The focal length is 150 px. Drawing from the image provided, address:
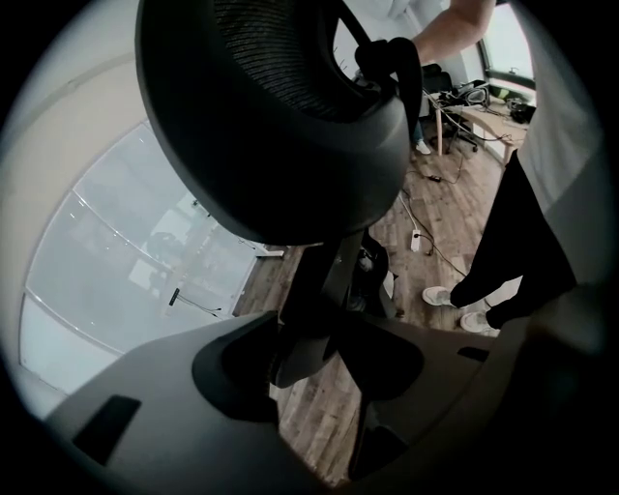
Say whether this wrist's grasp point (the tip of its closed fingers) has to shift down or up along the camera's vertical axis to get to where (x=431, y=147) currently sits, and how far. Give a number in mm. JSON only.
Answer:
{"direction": "up", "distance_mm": 1450}

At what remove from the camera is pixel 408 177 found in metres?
1.441

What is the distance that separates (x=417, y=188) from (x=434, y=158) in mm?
684

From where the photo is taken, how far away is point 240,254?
194.3cm

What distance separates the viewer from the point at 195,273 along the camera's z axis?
144.5 centimetres

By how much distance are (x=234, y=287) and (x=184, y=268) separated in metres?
0.703

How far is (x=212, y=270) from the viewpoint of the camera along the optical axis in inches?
63.39

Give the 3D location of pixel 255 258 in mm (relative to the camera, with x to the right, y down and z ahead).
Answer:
(-818, 206, 2149)

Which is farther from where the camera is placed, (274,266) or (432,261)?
(274,266)

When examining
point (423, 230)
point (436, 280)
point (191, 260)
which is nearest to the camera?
point (436, 280)

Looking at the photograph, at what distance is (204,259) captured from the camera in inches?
60.72

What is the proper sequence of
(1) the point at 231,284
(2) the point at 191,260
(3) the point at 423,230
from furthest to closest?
1. (1) the point at 231,284
2. (2) the point at 191,260
3. (3) the point at 423,230

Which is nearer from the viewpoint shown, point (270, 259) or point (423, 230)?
point (423, 230)

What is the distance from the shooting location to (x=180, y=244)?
4.352 ft

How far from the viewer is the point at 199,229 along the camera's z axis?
1513 mm

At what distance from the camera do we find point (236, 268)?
188.3 centimetres

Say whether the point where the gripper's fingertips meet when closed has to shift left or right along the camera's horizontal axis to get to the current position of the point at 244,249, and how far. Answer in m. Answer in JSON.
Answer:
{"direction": "left", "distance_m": 0.945}

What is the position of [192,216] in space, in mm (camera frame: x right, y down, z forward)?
(-1384, -348, 1450)

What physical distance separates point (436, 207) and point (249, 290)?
2.355 metres

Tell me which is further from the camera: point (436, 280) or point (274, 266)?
point (274, 266)

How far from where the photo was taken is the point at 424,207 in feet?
3.774

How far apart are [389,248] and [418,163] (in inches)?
52.29

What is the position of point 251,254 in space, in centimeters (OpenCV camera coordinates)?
(-85.8, 14.3, 209.3)

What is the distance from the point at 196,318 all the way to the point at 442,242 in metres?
2.597

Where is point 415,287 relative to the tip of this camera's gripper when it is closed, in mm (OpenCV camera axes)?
(740, 247, 766)

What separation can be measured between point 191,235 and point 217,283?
0.671 meters

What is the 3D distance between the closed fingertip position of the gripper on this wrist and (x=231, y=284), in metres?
2.058
